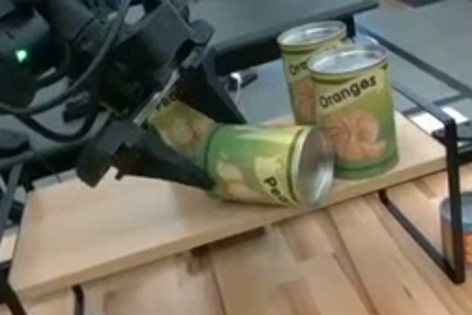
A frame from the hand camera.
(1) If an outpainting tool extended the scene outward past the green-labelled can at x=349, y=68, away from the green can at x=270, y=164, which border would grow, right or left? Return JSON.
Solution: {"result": "right"}
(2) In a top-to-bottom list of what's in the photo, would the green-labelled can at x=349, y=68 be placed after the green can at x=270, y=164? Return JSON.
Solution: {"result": "no"}
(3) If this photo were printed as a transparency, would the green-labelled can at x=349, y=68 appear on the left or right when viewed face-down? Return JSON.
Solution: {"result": "left"}
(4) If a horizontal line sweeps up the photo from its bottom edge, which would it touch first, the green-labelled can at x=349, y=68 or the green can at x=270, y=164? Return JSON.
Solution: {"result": "the green can"}
